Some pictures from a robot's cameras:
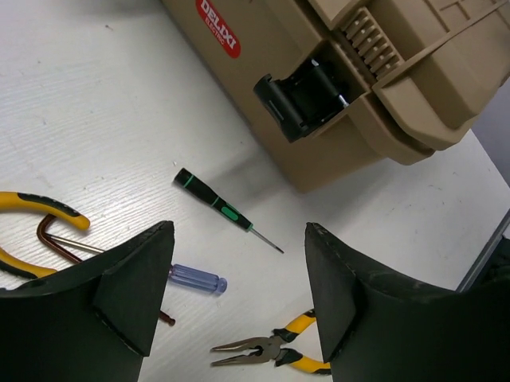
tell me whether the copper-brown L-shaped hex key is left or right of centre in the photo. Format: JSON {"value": "left"}
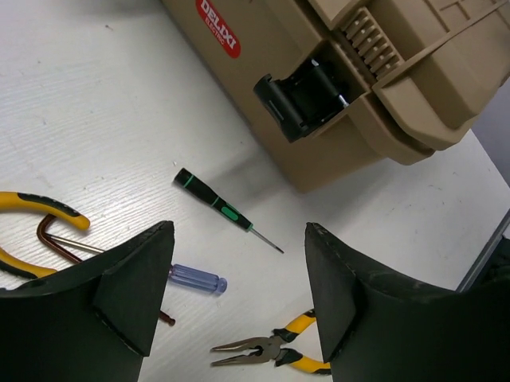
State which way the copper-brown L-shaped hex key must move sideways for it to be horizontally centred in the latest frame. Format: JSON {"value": "right"}
